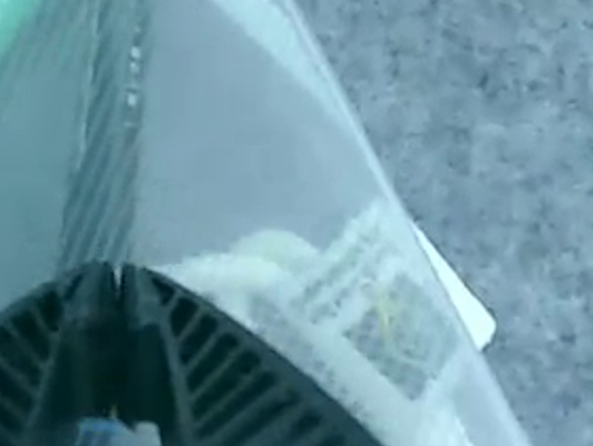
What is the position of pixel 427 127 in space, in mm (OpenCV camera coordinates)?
(21, -16, 159)

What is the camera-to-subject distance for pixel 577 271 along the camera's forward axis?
0.531 ft

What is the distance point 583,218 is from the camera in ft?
0.535

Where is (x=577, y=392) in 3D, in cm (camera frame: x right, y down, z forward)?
(4.3, 2.6, 16.0)

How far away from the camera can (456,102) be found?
161mm

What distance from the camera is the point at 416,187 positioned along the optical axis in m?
0.158

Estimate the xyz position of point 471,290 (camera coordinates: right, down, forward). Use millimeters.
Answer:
(27, 10, 158)

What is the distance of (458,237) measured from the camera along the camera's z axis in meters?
0.158

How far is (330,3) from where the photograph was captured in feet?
0.516

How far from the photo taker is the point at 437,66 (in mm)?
161

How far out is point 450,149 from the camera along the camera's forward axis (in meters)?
0.160

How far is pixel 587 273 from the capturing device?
0.533ft
